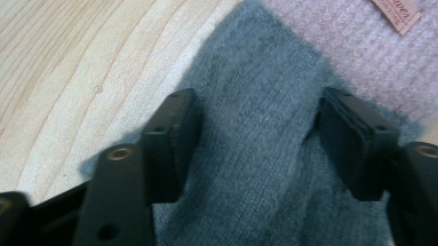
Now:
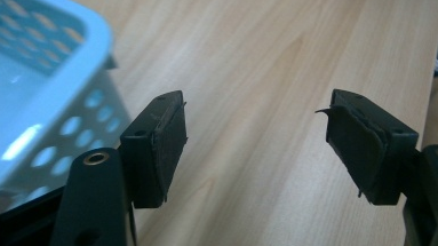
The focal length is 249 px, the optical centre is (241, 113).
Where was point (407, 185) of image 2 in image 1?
on the gripper
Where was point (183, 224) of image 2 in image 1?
out of view
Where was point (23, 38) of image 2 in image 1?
out of view
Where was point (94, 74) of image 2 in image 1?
moved
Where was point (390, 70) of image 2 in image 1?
out of view
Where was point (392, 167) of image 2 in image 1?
on the gripper
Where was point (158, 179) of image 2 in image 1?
on the gripper
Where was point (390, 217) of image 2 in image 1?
out of view
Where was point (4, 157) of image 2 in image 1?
moved
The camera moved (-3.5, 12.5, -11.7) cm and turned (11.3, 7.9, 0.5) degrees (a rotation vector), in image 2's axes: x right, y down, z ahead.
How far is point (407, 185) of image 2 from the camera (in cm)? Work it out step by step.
Same point in image 1: it moves with the camera, so can't triangulate
Estimated depth ≈ 7.1 cm
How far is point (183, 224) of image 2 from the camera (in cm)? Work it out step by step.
Same point in image 1: out of view, so can't triangulate
Estimated depth ≈ 14.3 cm
